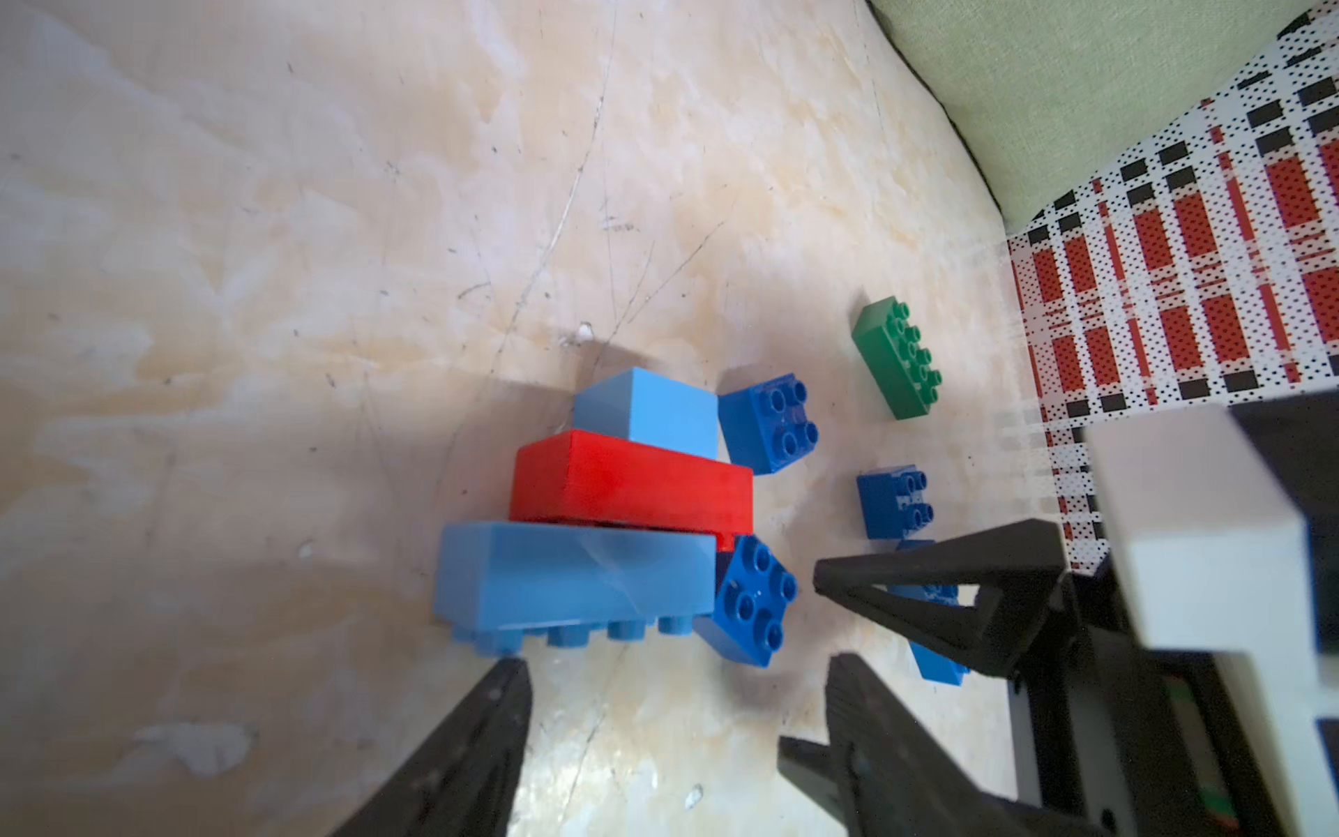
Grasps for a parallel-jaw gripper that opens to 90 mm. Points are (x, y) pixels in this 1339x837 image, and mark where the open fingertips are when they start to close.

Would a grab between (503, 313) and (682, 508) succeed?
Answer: No

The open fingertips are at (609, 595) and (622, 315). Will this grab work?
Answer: No

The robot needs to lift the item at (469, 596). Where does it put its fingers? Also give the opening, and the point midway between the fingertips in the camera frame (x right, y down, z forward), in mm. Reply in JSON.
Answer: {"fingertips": [[587, 351], [610, 682]], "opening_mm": 88, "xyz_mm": [-22, 25, 136]}

